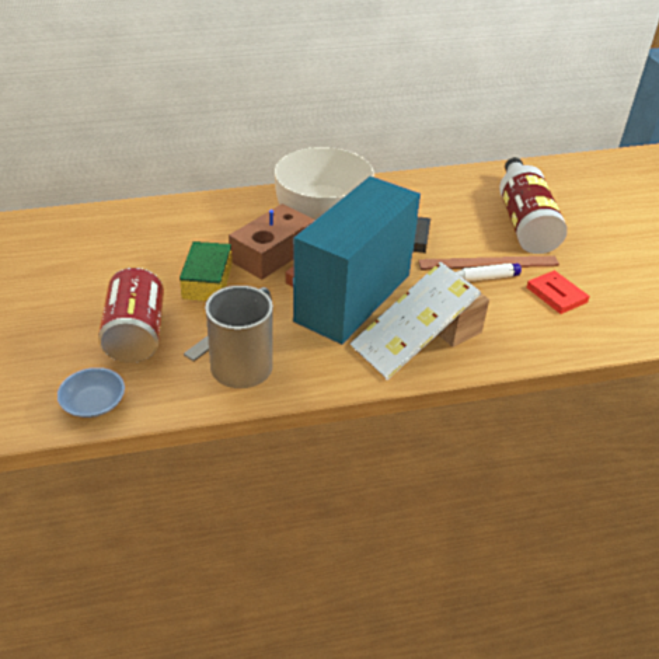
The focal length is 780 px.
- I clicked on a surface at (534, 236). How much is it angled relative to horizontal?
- 90°.
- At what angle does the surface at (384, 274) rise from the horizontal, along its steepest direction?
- 90°.
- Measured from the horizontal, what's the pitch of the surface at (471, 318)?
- 90°.
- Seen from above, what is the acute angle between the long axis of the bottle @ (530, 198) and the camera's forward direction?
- 5°.
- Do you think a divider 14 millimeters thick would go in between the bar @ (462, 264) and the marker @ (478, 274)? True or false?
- False.
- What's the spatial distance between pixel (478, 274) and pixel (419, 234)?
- 117 millimeters.
